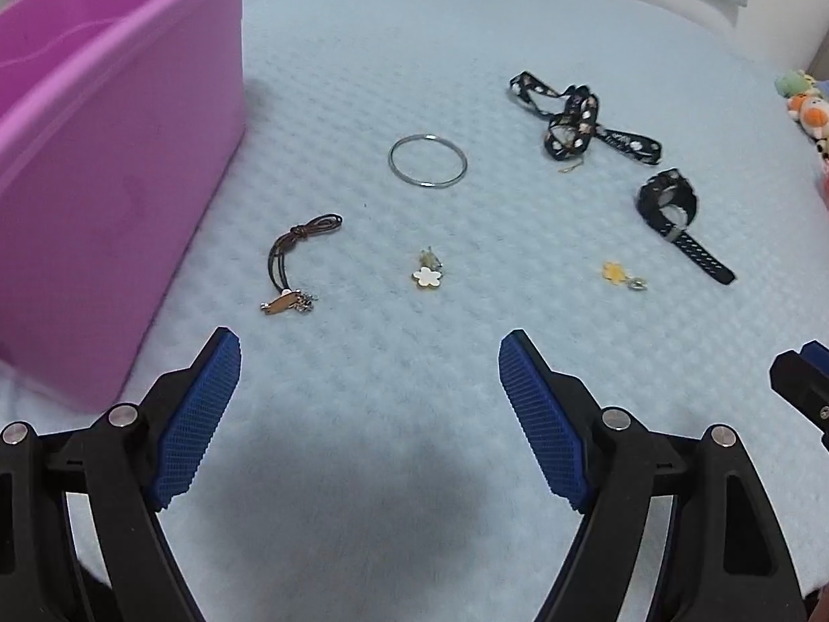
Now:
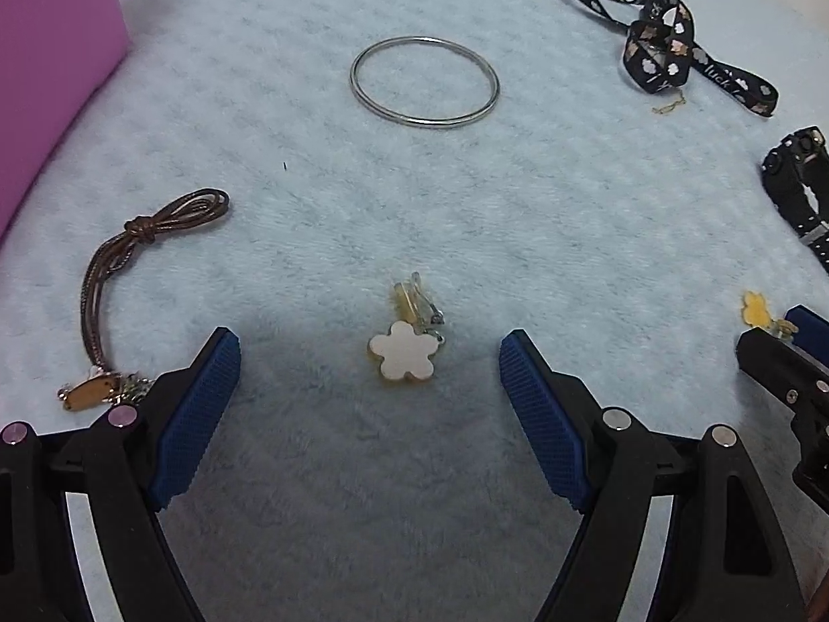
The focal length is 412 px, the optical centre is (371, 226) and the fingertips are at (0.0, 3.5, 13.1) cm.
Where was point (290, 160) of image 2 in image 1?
[366, 202]
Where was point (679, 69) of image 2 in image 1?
[583, 142]
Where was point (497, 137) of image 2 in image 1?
[465, 191]
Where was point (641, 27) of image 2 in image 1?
[559, 117]
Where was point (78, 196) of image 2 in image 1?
[245, 217]
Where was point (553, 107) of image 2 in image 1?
[496, 173]
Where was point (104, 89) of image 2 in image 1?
[238, 155]
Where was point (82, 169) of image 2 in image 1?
[242, 202]
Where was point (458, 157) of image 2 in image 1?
[446, 202]
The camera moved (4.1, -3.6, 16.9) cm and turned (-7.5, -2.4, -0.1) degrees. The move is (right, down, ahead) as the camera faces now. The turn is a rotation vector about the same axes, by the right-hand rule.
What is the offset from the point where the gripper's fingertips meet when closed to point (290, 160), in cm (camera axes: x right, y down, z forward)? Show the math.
Same point in image 1: (366, 202)
Lens distortion: small
With the camera's turn undone = (366, 202) rotated by (7.5, 2.4, 0.1) degrees = (383, 147)
Shift in x = 383 - 290 = 93 px
Pixels from centre = 383 - 371 = 12 px
Depth = (focal length * move right - pixels from centre * move ahead) / shift = (412 * 4.1 - 12 * 16.9) / 93 = (1689.2 - 202.8) / 93 = 1486.4 / 93 = 16.0 cm
Right of the camera = (x - centre x) * depth / focal length = (290 - 371) * 16.0 / 412 = -3.1 cm
Down from the camera = (y - centre y) * depth / focal length = (160 - 226) * 16.0 / 412 = -2.6 cm
Offset = (right, down, depth) - fingertips = (-3.1, -2.6, 16.0) - (0.0, 3.5, 13.1) = (-3.1, -6.1, 2.9) cm
Is that point where the fingertips would close? no
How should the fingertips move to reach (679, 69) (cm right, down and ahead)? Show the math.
Same point in image 1: (583, 142)
Lens distortion: too large to triangulate
Estimated depth: about 19.7 cm
Right of the camera: about 20.1 cm
Down from the camera: about -10.2 cm
Offset = (right, down, depth) - fingertips = (20.1, -10.2, 19.7) - (0.0, 3.5, 13.1) = (20.1, -13.7, 6.6) cm
Is that point where the fingertips would close? no
